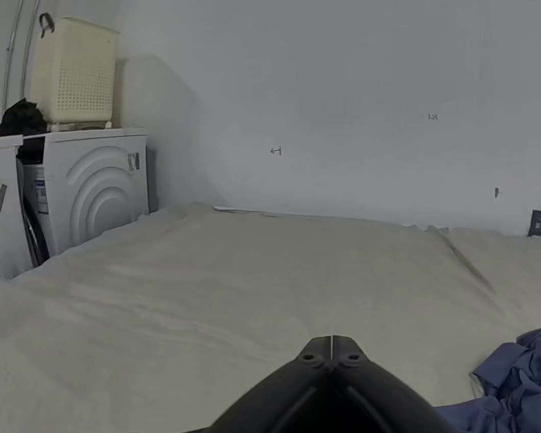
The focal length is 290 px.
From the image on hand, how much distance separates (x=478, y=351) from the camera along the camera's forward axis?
1.154 ft

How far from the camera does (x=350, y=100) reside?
42.29 inches

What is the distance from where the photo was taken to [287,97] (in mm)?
1142

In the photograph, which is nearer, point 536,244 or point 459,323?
point 459,323

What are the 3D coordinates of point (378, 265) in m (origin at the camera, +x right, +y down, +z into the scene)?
(0.269, 0.126, 0.690)

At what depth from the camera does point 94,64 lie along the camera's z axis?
106.9 cm

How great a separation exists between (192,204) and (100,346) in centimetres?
91.0

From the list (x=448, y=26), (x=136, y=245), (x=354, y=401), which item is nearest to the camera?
(x=354, y=401)

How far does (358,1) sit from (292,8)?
283 millimetres

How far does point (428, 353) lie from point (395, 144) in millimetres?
899

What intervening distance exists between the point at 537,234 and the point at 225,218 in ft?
4.56

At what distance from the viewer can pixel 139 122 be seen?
1374 mm

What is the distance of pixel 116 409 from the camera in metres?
0.28

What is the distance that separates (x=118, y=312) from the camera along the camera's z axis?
47.7 cm

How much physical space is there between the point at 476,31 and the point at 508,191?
28.50 inches

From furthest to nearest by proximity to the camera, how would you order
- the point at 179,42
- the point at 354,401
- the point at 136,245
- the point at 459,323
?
the point at 179,42, the point at 136,245, the point at 459,323, the point at 354,401

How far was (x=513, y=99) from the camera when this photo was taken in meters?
0.85

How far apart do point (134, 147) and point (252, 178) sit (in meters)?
0.54

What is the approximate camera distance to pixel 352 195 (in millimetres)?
1162

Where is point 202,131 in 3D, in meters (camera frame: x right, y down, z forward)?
(-0.319, -0.383, 1.286)

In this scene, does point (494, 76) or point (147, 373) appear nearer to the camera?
point (147, 373)

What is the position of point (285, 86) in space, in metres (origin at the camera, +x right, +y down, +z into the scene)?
(0.046, -0.543, 1.133)

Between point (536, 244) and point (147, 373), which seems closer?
point (147, 373)
